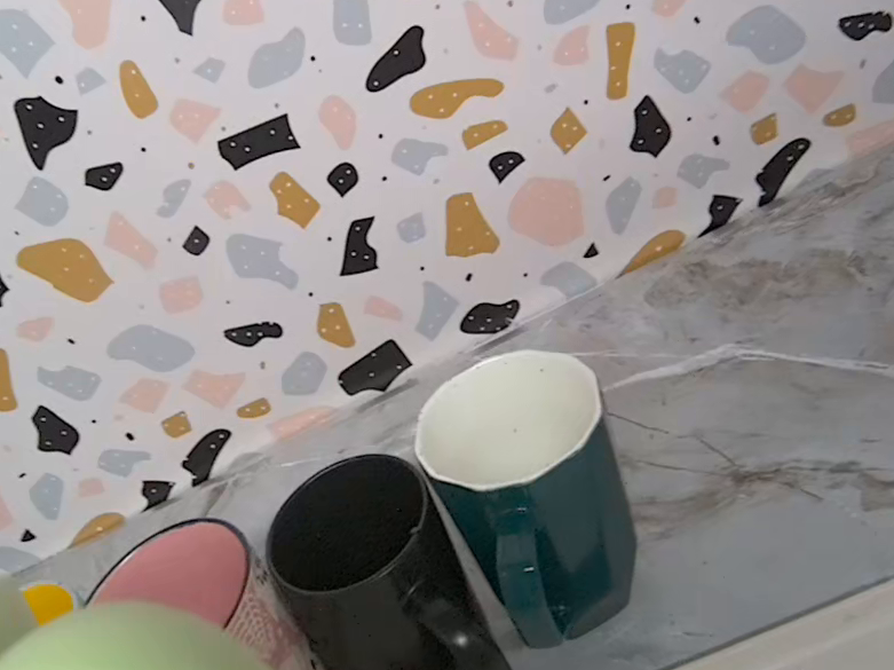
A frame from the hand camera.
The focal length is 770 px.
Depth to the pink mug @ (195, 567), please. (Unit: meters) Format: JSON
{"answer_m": 0.365}
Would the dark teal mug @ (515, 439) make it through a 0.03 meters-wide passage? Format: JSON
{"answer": false}
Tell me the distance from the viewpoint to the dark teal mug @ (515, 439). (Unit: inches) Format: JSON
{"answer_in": 14.8}
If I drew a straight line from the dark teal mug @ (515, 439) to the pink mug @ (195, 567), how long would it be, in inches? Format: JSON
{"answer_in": 6.4}
